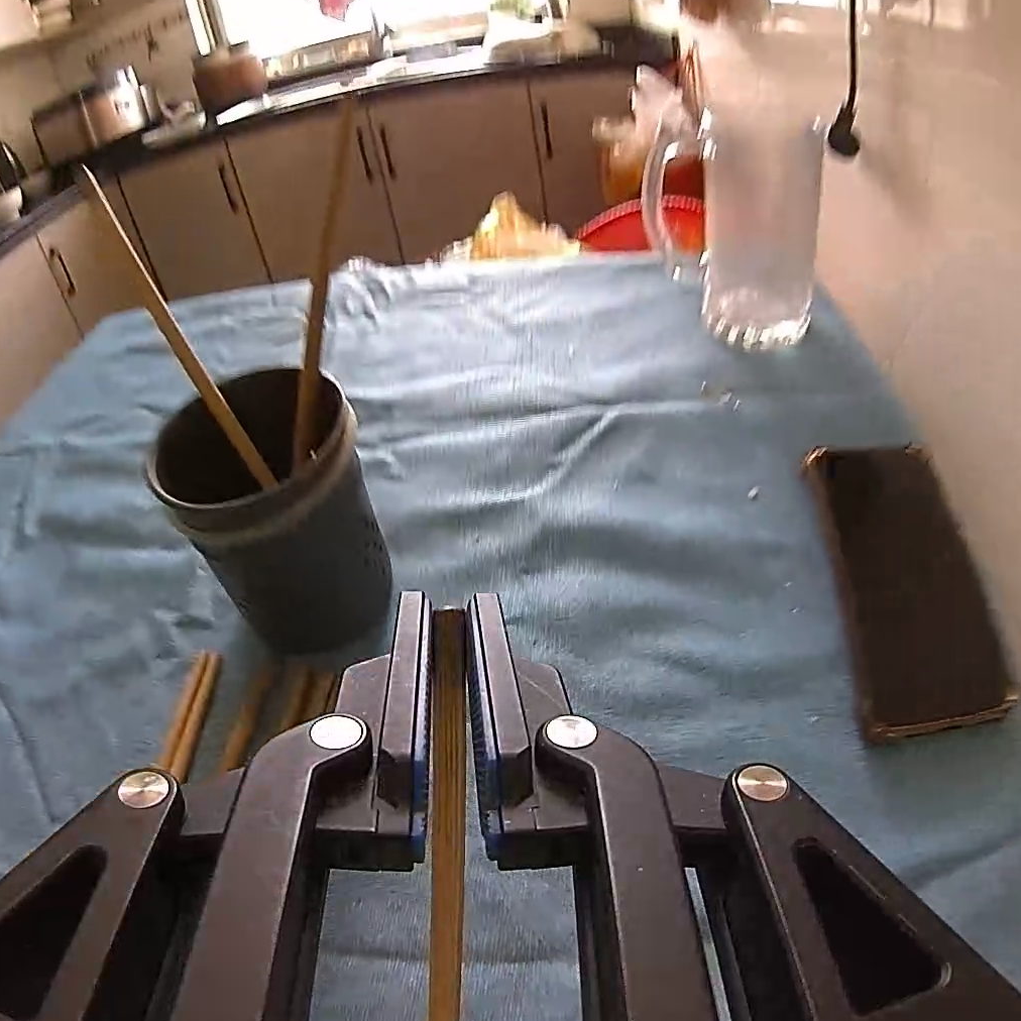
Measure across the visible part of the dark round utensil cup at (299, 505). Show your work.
Actual size ≈ 6.8 cm
Edge pixels: (207, 561), (360, 469)
Apparent size = √((360 − 207)² + (561 − 469)²) = 179 px
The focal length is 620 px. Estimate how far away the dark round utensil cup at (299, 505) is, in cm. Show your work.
Distance = focal length × actual size / apparent size = 620 × 6.8 / 179 = 23.6 cm
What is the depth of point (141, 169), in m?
1.400
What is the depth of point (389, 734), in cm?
7.8
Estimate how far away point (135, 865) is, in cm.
4.9
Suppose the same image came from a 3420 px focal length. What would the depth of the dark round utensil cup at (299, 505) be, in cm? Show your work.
Distance = focal length × actual size / apparent size = 3420 × 6.8 / 179 = 129.9 cm
